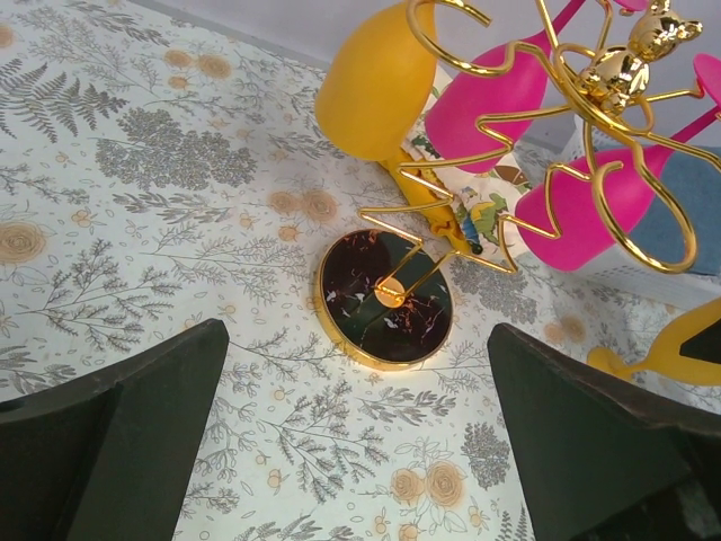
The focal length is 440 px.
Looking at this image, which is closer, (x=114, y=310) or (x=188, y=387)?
(x=188, y=387)

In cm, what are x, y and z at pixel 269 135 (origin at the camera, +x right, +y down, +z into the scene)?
(-10.9, -16.5, 51.2)

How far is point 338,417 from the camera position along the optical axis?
0.395m

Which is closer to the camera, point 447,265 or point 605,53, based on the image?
point 605,53

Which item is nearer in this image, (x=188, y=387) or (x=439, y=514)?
(x=188, y=387)

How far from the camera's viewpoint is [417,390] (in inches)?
17.31

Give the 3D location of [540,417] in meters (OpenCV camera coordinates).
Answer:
(0.044, 0.035, 0.108)

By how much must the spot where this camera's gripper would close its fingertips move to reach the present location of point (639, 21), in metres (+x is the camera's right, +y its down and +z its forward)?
(0.137, -0.141, 0.059)

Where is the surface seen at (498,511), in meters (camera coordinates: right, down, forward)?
(0.130, 0.225, 0.416)

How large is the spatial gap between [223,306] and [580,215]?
31.4 centimetres

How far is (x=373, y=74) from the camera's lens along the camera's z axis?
11.73 inches

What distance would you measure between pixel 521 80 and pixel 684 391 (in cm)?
52.3

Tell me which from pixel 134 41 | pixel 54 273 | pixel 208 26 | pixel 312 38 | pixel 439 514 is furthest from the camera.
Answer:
pixel 312 38

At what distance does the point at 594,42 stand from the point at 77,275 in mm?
700

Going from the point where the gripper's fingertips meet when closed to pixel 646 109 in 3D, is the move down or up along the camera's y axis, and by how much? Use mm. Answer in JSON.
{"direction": "up", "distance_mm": 111}

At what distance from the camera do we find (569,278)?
2.015ft

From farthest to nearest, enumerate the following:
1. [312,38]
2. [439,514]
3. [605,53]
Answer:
1. [312,38]
2. [439,514]
3. [605,53]

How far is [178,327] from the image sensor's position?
375mm

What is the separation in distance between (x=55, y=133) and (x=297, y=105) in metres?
0.266

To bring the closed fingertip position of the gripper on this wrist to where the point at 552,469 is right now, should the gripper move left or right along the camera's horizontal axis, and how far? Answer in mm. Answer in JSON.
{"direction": "right", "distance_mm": 48}

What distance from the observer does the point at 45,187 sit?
15.04 inches

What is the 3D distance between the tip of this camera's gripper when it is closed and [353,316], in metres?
0.277

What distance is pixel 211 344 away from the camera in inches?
5.38

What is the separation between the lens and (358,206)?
51.7 cm

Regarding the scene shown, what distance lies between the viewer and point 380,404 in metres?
0.417
